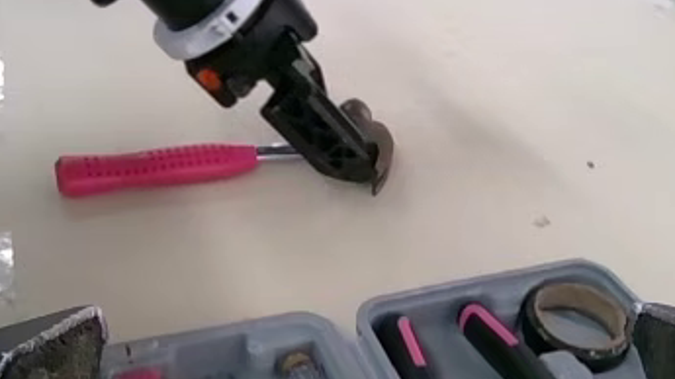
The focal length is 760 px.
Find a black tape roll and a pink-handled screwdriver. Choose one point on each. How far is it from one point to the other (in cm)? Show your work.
Black tape roll: pixel (552, 295), depth ~ 31.1 cm
Pink-handled screwdriver: pixel (87, 176), depth ~ 37.9 cm
Offset across the image ~ 21.8 cm
Depth offset = 37.9 - 31.1 = 6.8 cm
Distance = sqrt(offset across the image**2 + depth offset**2) = sqrt(21.8**2 + 6.8**2) = 22.8 cm
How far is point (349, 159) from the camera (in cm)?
38.7
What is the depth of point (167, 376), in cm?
27.7
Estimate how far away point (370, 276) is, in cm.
33.9
